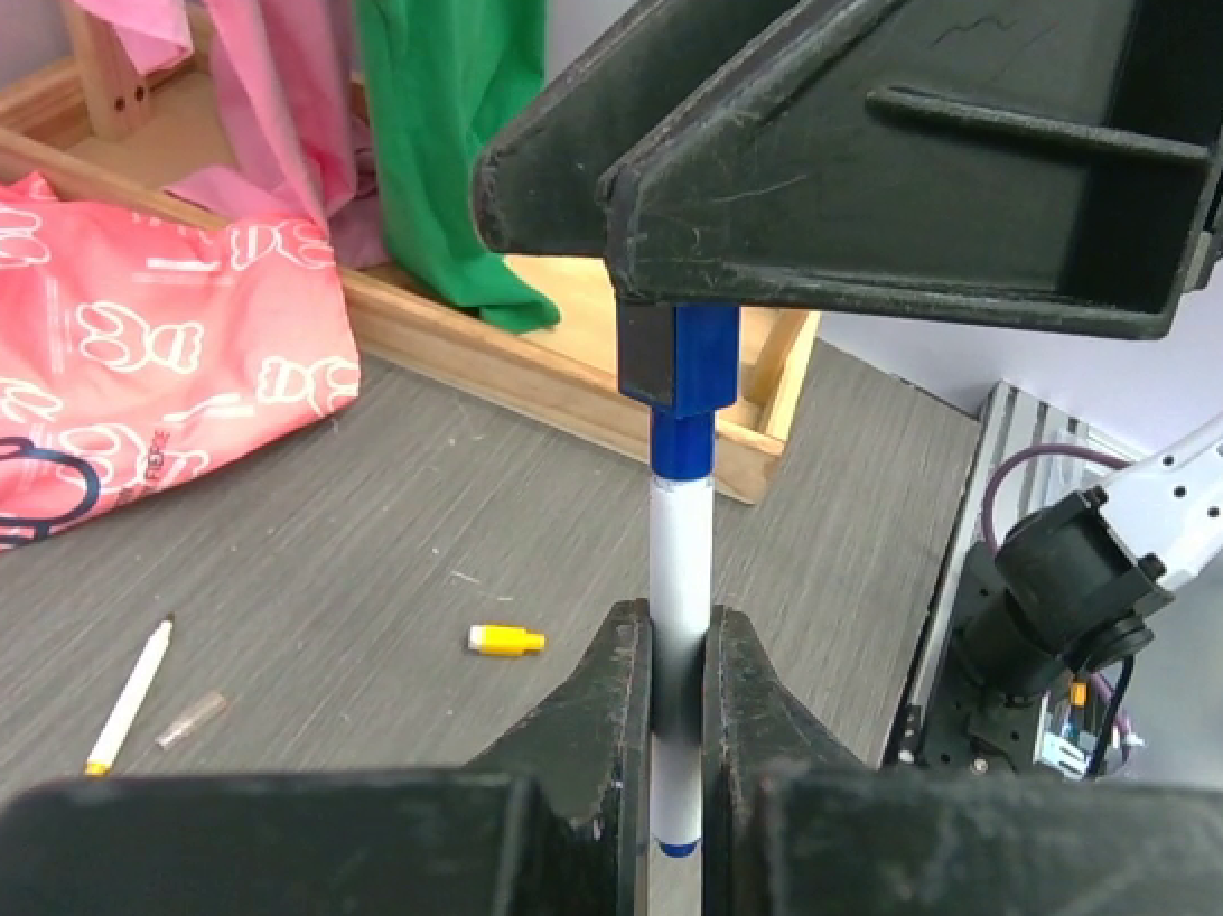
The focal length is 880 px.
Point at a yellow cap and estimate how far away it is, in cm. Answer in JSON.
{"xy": [487, 639], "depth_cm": 48.1}
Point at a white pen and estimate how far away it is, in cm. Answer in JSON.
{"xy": [117, 724], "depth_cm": 40.4}
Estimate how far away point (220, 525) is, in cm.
48.7
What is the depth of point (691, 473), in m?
0.12
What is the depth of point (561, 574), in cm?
53.3
